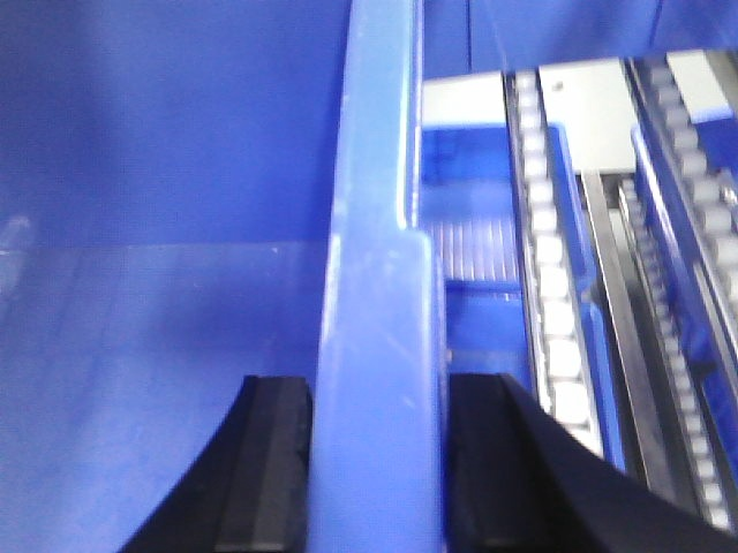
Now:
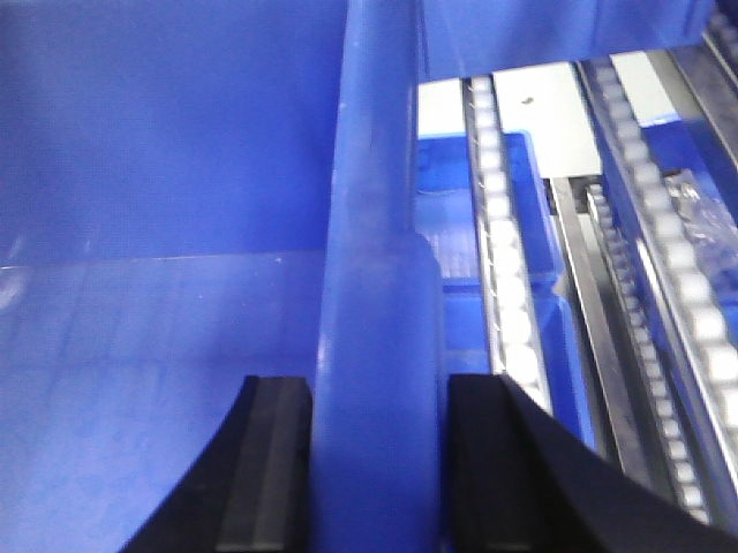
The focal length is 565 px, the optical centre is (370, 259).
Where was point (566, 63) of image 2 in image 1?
[618, 59]
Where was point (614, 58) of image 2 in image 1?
[669, 55]
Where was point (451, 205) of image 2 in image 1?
[478, 196]
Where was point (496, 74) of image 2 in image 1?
[542, 67]
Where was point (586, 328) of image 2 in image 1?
[615, 337]
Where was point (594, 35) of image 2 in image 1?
[652, 32]
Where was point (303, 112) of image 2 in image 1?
hidden
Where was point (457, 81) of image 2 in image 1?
[498, 72]
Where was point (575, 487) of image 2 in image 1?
on the gripper
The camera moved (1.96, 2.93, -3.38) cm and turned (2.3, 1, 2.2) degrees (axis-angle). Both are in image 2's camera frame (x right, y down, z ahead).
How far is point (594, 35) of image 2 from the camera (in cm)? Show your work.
In image 1: (652, 32)
Lens distortion: small
Corrected for the turn = (652, 32) rotated by (-2.3, -1, -2.2) degrees = (627, 50)
Parallax in x = 627 - 594 = 33 px
Pixels from centre = 627 - 370 = 257 px
Depth = (focal length * move right - pixels from centre * move ahead) / parallax = (565 * 1.96 - 257 * (-3.38)) / 33 = (1107.4 - (-868.66)) / 33 = 1976.06 / 33 = 59.9 cm
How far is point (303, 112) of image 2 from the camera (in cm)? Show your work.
In image 1: hidden, so can't triangulate
Estimated depth ~ 24.4 cm
